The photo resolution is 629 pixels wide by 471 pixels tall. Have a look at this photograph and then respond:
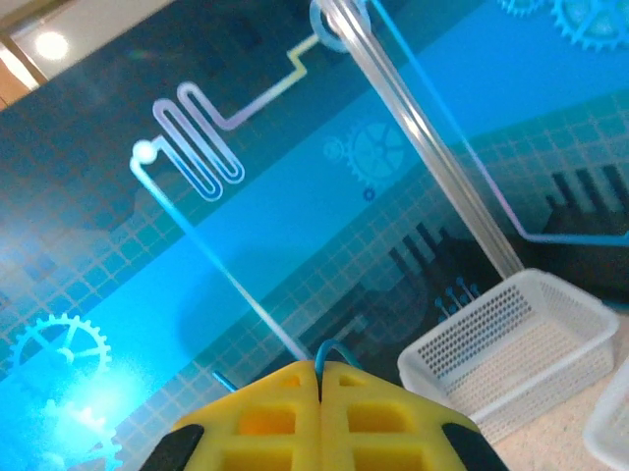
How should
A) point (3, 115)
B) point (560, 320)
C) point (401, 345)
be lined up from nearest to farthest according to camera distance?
1. point (3, 115)
2. point (560, 320)
3. point (401, 345)

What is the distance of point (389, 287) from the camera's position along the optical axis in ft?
2.743

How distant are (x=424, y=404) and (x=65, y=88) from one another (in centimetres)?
78.1

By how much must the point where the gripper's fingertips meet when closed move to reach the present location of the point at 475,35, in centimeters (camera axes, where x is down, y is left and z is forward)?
(-35.3, -24.7, 50.2)

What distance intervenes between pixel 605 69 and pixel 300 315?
62.1 cm

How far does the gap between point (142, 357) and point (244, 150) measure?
428 mm

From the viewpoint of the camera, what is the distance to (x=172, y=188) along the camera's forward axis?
70.1 cm

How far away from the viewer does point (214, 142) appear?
720 mm

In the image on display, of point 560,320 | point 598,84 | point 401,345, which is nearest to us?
point 598,84

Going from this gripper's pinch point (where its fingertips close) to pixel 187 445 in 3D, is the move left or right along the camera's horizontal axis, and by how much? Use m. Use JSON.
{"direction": "left", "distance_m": 0.021}

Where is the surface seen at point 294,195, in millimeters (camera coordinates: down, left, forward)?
(-87, 43, 768)

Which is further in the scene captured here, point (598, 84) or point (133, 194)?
point (133, 194)

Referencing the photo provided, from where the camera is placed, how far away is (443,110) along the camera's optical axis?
757 millimetres

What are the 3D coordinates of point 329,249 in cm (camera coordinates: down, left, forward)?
(2.1, -2.8, 79.4)

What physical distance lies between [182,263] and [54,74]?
1.257ft

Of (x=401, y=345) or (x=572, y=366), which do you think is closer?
(x=572, y=366)

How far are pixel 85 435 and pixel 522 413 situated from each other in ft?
2.462

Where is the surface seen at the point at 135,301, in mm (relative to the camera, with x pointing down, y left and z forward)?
(113, 326, 691)

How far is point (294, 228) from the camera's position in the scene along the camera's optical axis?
771mm

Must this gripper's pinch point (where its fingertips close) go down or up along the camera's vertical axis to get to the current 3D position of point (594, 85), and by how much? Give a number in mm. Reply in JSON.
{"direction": "up", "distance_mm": 240}

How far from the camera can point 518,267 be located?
898mm

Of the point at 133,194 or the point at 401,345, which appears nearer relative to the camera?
the point at 133,194

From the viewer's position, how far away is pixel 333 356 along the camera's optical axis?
31.33 inches

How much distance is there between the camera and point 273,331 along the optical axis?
767 mm

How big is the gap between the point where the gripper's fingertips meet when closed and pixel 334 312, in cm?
72.0

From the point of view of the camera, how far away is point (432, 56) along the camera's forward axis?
687mm

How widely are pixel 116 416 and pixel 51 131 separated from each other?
0.512 meters
